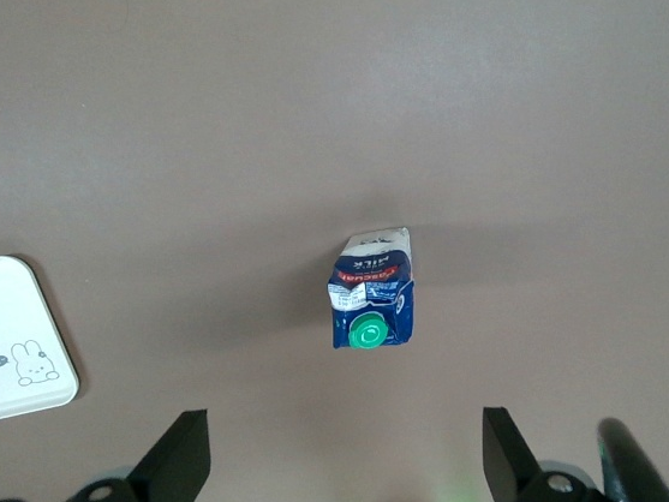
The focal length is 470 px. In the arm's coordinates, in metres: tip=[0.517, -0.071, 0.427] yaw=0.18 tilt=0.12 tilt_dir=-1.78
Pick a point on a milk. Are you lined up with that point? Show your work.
Milk: pixel (371, 299)
Going straight down, the gripper lands at: (379, 217)
Offset right in the picture ≈ -0.002 m
Offset up in the picture ≈ -0.038 m
Picture right, in the arm's axes = (cos(yaw), sin(yaw)) = (cos(0.18), sin(0.18)) = (0.984, 0.179)
Picture up, in the arm's axes = (-sin(yaw), cos(yaw)) = (-0.179, 0.984)
Move = offset right × picture right + offset up × picture up = -0.002 × (0.984, 0.179) + (-0.038) × (-0.179, 0.984) = (0.005, -0.038) m
Goal = tip + move = (0.517, -0.071) + (0.005, -0.038) = (0.522, -0.109) m
Distance to move = √(0.005² + (-0.038)²) = 0.038 m
Lined up (within 0.02 m)? 0.038 ≥ 0.02, so no
